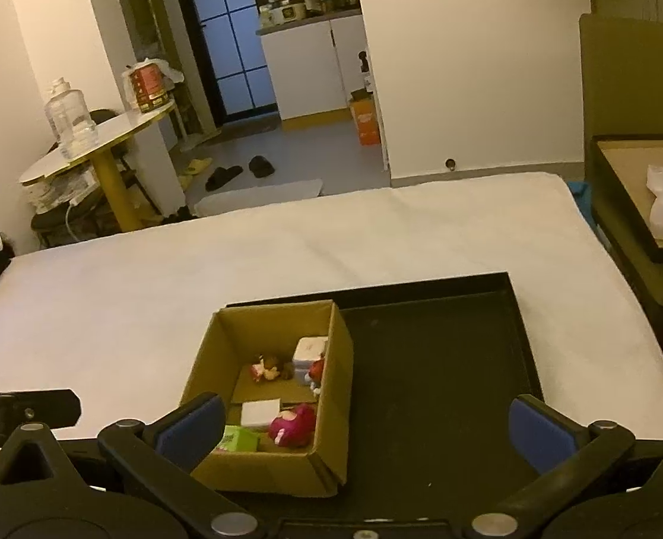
Range to the black tray near column 443, row 349? No need to be exact. Tell me briefly.
Answer:
About 0.52 m from the camera.
How far apart are the black tray near column 443, row 349 and pixel column 573, row 402 in real space, point to point? No need to be exact. Tell me briefly.
Answer:
Somewhere around 0.17 m.
So is pixel column 260, row 199 further from the camera than 1.1 m, would you say?
Answer:
Yes
How far away does pixel column 114, row 99 sit from the point where this was shot? No need to be exact. Tell me briefly.
Answer:
Roughly 1.72 m.
Does pixel column 592, row 263 fall at a range of less than 0.2 m from the camera?
Answer:
No
